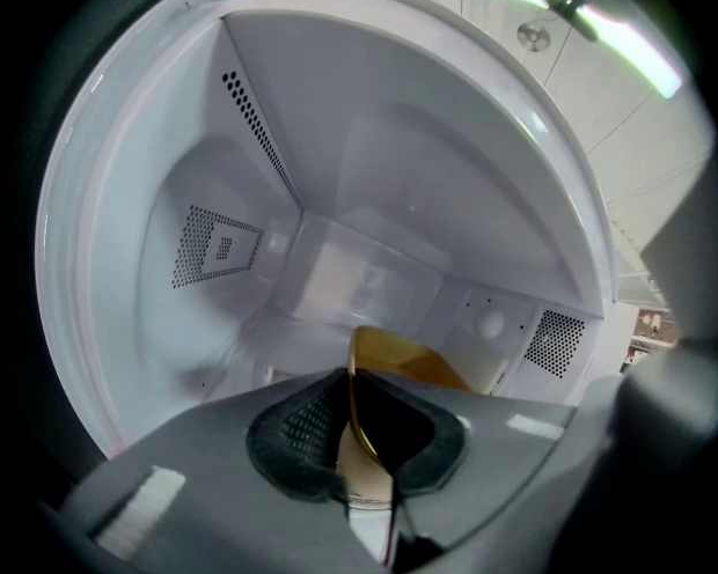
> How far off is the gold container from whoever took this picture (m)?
Approximately 0.184 meters.
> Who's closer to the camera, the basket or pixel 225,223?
I can't tell, because I don't see any basket.
